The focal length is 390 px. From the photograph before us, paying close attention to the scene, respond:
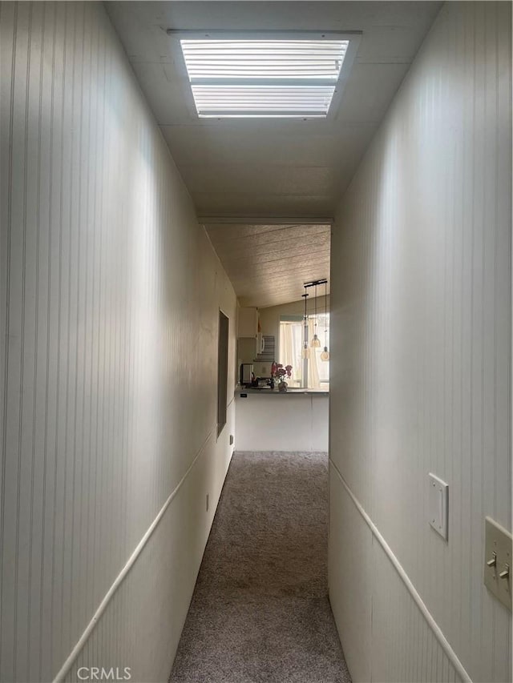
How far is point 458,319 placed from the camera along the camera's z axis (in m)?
0.86

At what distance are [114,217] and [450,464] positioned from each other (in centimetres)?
106

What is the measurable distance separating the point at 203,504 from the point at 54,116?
2.67 metres

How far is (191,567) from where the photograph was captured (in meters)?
2.34

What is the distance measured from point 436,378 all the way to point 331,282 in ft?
5.56

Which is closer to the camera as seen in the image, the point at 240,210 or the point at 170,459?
the point at 170,459

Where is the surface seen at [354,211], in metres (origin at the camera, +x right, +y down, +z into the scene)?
(0.49, -0.64, 1.93)

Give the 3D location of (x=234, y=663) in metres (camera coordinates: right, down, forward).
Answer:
(-0.11, 1.57, 1.90)

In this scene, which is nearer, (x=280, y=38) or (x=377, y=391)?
(x=280, y=38)

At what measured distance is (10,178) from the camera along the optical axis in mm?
622

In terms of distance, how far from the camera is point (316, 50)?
1109 millimetres

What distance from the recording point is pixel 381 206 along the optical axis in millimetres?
1481

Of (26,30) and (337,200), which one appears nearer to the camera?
(26,30)

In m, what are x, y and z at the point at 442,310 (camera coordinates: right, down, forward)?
(0.45, -0.08, 0.94)

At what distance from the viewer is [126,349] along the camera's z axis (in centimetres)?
119

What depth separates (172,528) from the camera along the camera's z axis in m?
1.85

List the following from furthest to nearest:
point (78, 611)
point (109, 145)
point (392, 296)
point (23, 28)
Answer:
point (392, 296) > point (109, 145) > point (78, 611) > point (23, 28)

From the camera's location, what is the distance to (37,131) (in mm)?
691

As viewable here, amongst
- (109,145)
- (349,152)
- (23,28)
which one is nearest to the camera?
(23,28)

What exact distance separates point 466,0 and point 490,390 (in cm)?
83

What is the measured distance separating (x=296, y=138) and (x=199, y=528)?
2.43 m

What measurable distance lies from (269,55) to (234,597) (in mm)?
2748

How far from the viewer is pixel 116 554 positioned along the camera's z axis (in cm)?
112
